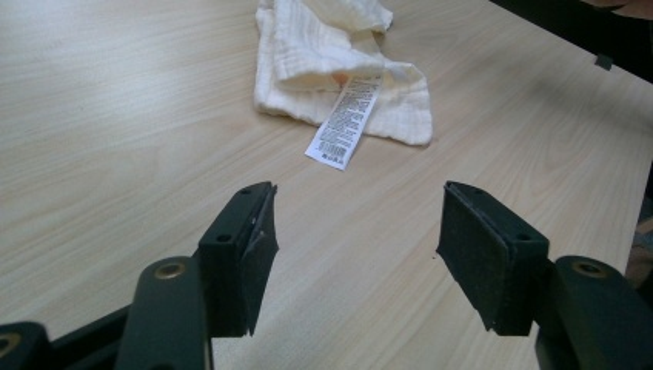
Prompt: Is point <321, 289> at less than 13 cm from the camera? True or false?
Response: false

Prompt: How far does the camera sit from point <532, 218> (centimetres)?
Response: 23.4

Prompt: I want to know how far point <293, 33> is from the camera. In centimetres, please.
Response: 26.7

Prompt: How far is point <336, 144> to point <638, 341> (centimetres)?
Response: 19.9

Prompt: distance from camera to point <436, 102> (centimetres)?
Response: 30.0

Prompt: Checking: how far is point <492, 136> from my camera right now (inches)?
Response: 11.2

